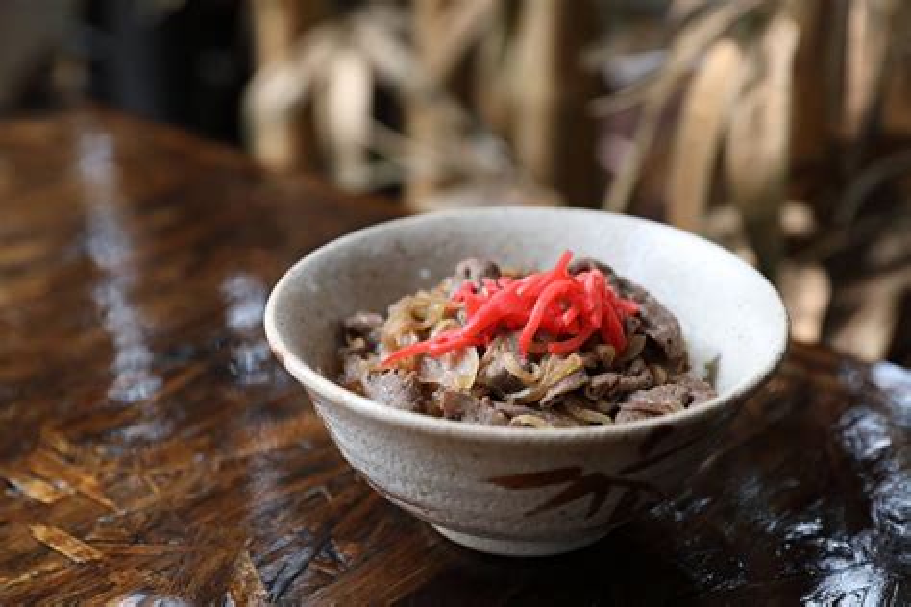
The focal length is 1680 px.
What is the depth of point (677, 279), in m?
0.592
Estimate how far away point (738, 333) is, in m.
0.555
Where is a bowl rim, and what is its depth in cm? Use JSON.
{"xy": [483, 429], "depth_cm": 46.5}
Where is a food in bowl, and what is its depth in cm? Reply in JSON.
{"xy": [523, 348], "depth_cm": 51.9}
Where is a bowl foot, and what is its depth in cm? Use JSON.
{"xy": [516, 544], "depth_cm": 51.7}
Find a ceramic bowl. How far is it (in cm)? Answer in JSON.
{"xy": [500, 458], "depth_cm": 47.0}
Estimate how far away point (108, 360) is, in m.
0.650
